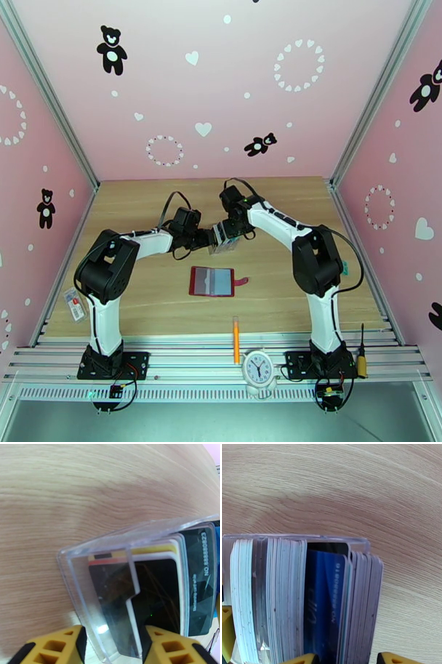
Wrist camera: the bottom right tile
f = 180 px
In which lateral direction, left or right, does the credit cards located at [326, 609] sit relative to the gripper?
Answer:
Left
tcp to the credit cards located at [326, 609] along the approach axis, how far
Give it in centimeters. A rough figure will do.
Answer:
1 cm
